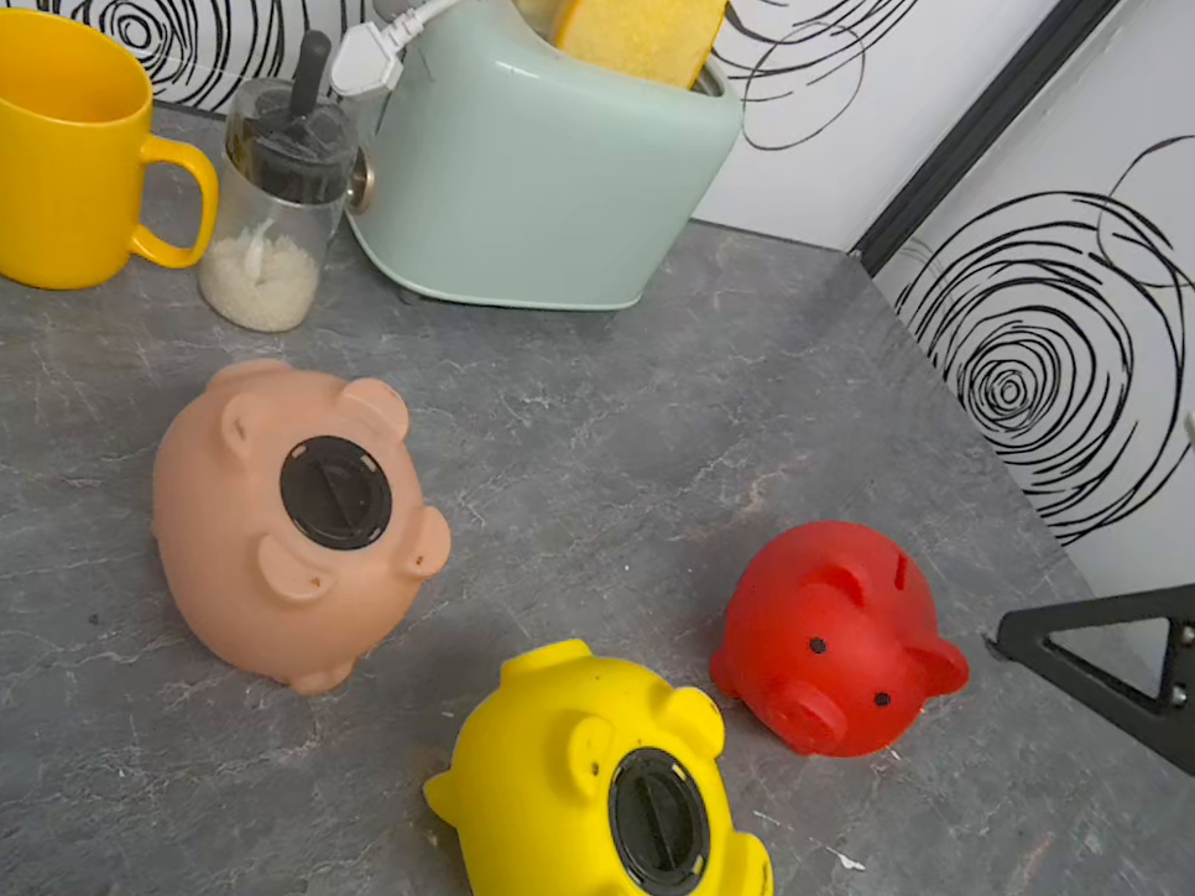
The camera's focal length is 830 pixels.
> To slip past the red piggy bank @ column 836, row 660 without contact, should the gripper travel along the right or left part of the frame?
left
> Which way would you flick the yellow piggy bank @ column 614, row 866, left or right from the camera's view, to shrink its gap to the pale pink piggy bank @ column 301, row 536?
left
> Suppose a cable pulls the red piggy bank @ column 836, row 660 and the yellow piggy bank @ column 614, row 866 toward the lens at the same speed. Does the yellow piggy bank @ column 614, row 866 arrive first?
yes
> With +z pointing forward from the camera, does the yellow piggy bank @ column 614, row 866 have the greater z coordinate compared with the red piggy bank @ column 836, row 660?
no
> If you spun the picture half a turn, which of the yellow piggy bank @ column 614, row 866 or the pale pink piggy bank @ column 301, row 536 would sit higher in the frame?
the yellow piggy bank
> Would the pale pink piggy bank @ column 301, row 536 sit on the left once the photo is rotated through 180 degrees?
no
